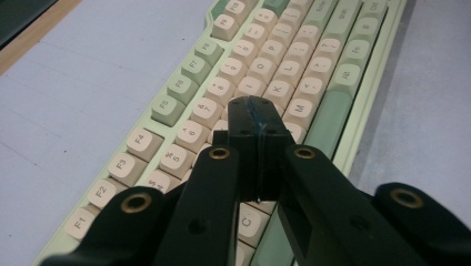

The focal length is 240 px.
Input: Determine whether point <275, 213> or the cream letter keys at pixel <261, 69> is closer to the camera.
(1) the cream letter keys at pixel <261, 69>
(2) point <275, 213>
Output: 2
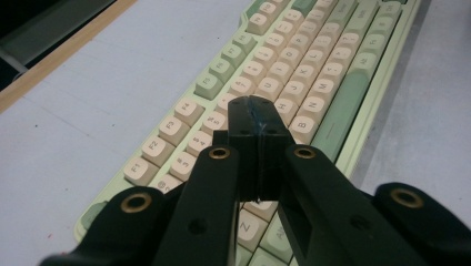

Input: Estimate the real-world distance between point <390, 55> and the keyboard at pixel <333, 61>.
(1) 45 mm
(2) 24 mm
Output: 1
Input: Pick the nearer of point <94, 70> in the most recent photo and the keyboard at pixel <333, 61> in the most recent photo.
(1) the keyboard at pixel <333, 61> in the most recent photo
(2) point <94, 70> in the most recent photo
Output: 1
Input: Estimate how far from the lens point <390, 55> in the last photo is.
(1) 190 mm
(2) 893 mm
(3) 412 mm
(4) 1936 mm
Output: 1
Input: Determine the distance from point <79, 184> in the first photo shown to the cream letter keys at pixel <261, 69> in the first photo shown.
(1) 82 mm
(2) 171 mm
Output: 2
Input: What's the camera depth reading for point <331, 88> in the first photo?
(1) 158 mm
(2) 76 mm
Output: 1
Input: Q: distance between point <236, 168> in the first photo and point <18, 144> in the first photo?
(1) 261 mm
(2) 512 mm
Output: 1
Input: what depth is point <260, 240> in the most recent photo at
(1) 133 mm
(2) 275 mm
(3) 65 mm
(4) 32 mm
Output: 1
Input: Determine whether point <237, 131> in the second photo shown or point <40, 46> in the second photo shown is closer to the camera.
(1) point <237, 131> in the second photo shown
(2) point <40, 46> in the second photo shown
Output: 1
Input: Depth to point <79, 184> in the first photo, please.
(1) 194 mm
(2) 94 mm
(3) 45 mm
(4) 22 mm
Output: 1
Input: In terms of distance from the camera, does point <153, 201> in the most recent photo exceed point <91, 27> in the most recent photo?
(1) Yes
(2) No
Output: 2
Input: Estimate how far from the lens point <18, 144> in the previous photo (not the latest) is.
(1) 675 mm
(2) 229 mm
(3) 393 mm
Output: 2
